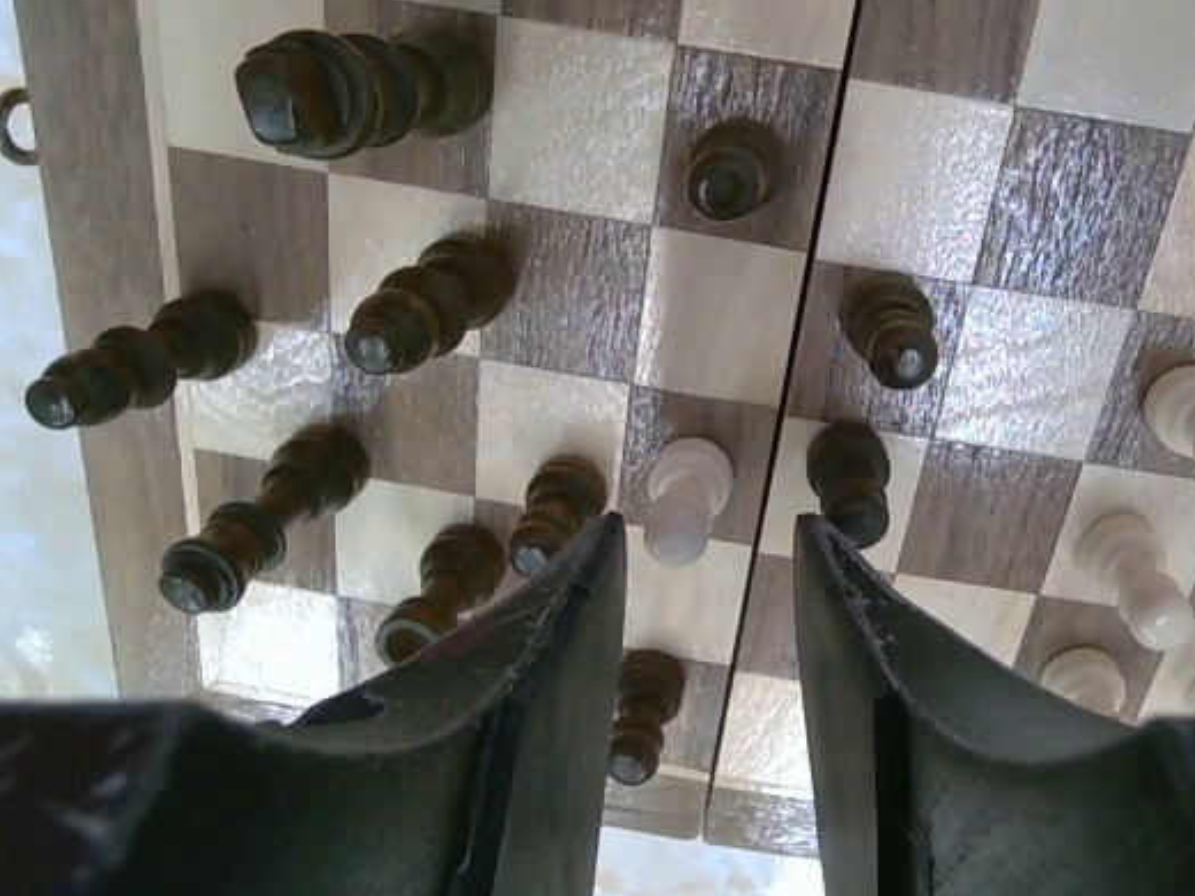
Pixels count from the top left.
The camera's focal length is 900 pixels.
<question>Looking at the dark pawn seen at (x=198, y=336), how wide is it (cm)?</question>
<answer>roughly 1.4 cm</answer>
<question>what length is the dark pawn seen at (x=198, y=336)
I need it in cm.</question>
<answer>roughly 4.2 cm</answer>
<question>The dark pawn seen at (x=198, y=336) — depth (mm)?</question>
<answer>roughly 161 mm</answer>
